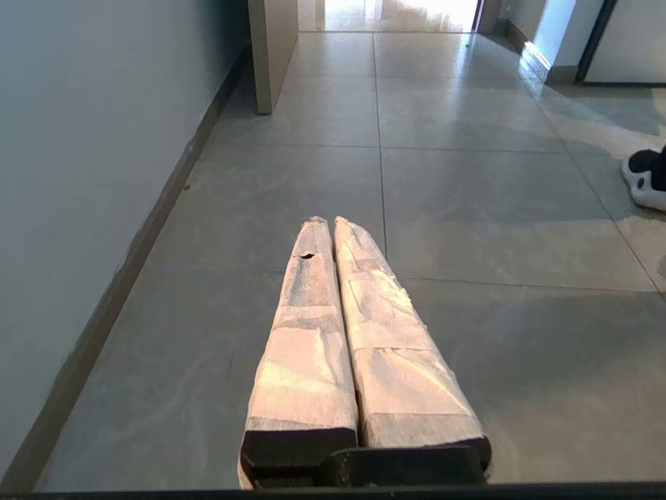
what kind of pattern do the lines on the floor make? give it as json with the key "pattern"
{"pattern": "grid of large tiles"}
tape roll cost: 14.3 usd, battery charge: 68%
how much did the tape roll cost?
the tape roll cost 14.3 usd.
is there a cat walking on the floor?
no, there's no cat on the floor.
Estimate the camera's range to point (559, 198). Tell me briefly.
Around 1.38 meters.
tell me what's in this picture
a gripper with two fingers wrapped in pale tape points out over a grey tiled floor, with a wall on the left, an open door ahead and part of someone's foot on the right.
